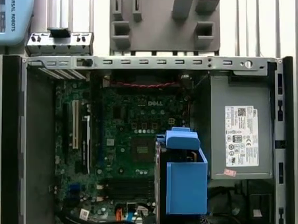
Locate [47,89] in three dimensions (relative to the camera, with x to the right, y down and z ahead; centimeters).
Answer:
(-16.9, -3.6, 44.2)

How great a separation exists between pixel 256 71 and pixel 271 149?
10.1cm

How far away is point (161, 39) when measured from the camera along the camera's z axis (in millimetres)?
492

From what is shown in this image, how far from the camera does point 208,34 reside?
46.9 cm

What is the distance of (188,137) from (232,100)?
21.8 centimetres

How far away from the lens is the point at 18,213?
0.32 meters

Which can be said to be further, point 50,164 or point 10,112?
point 50,164

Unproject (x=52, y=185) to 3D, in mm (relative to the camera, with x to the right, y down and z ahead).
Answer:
(-169, 128, 459)

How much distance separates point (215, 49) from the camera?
1.608ft

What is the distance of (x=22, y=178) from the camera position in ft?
1.05

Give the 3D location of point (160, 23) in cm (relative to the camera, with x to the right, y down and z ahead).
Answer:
(2.2, -16.6, 49.4)

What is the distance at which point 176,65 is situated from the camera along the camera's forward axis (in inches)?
12.57

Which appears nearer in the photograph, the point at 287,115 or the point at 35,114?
the point at 287,115

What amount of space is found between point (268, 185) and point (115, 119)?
272mm

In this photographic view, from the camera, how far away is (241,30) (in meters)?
0.49

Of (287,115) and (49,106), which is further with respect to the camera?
(49,106)

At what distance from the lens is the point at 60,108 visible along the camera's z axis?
0.48m

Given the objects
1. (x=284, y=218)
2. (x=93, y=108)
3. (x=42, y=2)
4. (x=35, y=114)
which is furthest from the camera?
(x=42, y=2)

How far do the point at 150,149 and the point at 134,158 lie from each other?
0.111 ft

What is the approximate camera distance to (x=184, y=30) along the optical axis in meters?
0.49

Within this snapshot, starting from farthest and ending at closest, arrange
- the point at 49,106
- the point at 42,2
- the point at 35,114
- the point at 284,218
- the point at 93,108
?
1. the point at 42,2
2. the point at 49,106
3. the point at 93,108
4. the point at 35,114
5. the point at 284,218

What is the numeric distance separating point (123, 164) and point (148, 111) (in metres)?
0.11

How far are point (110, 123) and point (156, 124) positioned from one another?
83 millimetres
